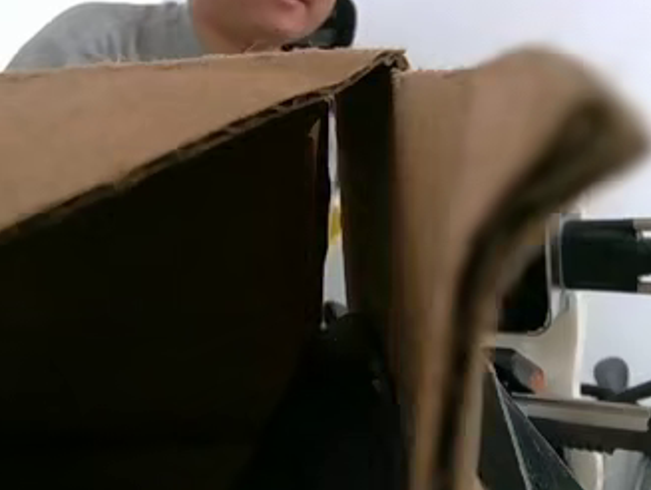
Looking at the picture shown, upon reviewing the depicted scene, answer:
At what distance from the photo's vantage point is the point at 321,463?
0.068 m

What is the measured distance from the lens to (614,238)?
21.9cm

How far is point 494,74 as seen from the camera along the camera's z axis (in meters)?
0.066

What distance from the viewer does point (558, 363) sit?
22.4cm

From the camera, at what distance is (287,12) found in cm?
96.4
